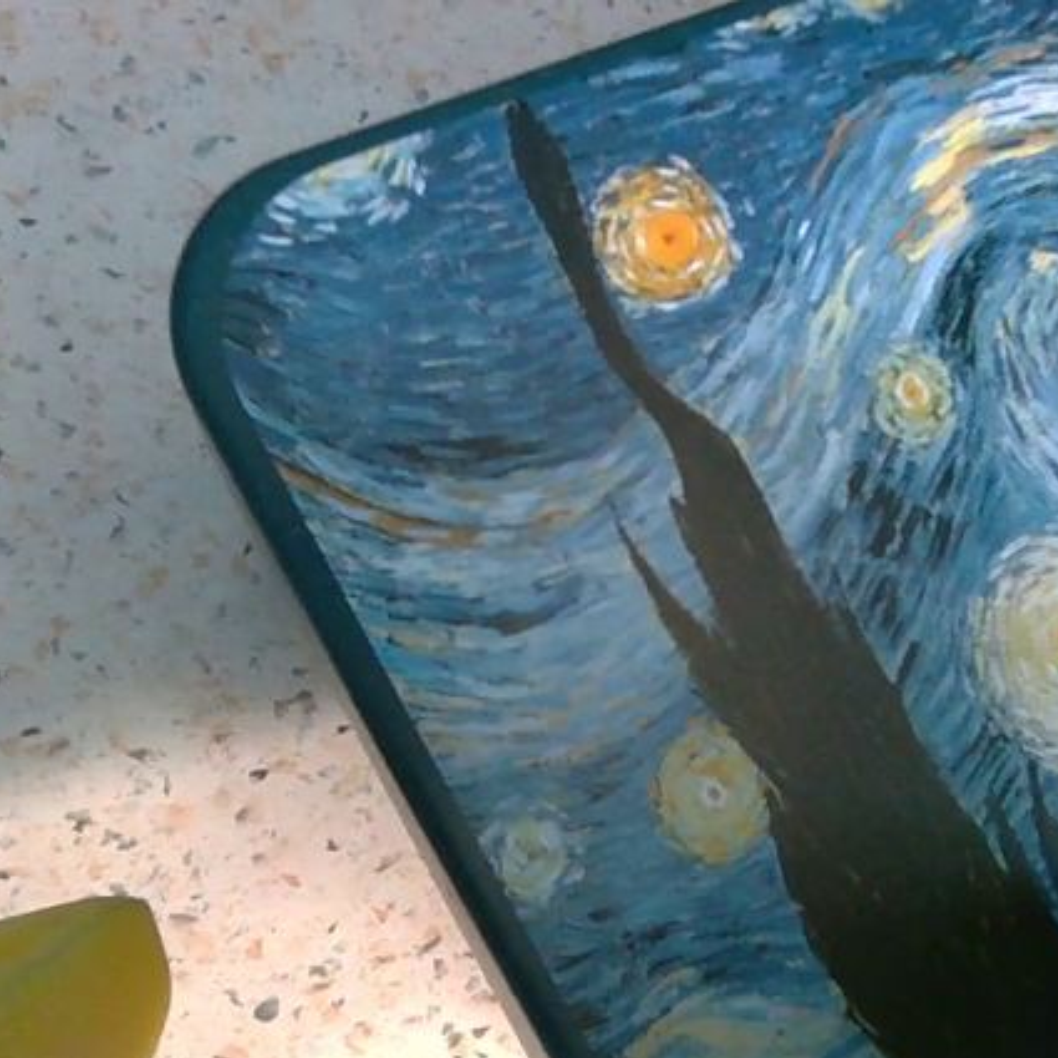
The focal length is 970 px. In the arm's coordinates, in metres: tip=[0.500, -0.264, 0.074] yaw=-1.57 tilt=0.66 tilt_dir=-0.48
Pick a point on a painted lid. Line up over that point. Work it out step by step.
Painted lid: pixel (857, 499)
Where the gripper would land: (620, 952)
Error right in the image ≈ 0.016 m
Error up in the image ≈ 0.042 m
Image right, in the arm's axes = (cos(yaw), sin(yaw)) = (cos(-1.57), sin(-1.57)) = (0.001, -1.000)
Image up, in the arm's axes = (-sin(yaw), cos(yaw)) = (1.000, 0.001)
Move = error right · image right + error up · image up = 0.016 · (0.001, -1.000) + 0.042 · (1.000, 0.001) = (0.042, -0.016) m
Target = tip + move = (0.500, -0.264) + (0.042, -0.016) = (0.542, -0.280) m
Distance to move = √(0.042² + (-0.016)²) = 0.045 m
Lined up already (within 0.02 m)? 0.045 ≥ 0.02, so no
